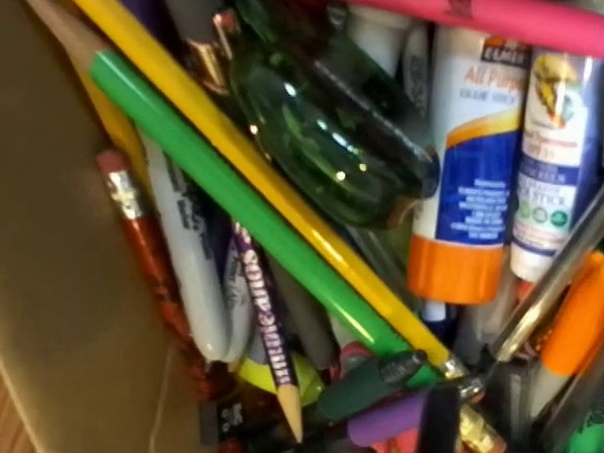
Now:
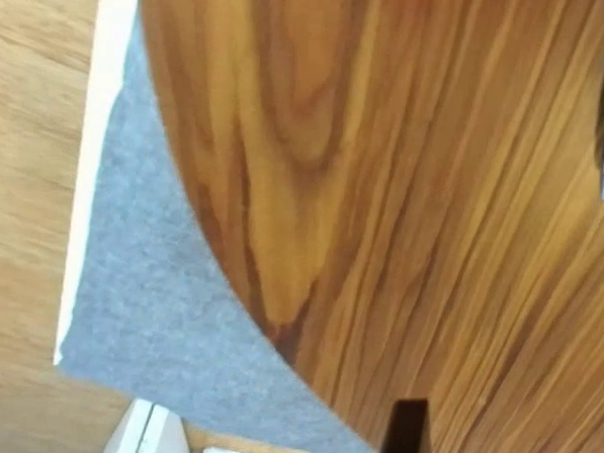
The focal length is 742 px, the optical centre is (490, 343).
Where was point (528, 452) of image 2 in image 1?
out of view
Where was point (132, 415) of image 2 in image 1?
out of view
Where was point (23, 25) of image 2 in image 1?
out of view
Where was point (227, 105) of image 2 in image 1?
out of view
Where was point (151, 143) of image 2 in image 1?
out of view
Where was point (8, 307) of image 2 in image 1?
out of view
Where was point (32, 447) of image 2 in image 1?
out of view
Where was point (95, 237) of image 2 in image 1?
out of view
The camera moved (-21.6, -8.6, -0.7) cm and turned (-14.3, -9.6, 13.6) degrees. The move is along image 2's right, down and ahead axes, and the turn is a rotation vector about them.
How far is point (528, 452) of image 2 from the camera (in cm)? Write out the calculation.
Same point in image 1: out of view, so can't triangulate
Depth ≈ 34.0 cm
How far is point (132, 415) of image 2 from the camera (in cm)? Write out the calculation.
Same point in image 1: out of view, so can't triangulate
Depth ≈ 180.2 cm
